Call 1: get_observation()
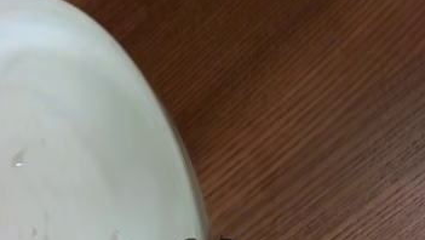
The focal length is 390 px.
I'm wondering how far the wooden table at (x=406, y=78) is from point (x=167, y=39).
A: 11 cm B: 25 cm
A
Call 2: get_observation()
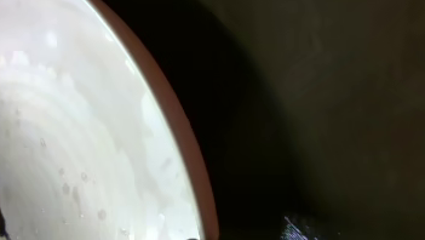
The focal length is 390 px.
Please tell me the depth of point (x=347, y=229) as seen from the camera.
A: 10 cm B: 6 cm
A
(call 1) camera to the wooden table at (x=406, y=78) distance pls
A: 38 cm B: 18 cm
B
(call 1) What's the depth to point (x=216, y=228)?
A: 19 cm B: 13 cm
A
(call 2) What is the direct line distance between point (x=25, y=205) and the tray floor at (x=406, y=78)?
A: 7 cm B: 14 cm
B
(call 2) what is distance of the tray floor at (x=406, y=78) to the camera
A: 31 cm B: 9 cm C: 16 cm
B
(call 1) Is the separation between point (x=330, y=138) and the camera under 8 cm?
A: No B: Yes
A
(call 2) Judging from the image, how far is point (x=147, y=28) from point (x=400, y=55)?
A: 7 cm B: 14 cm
A
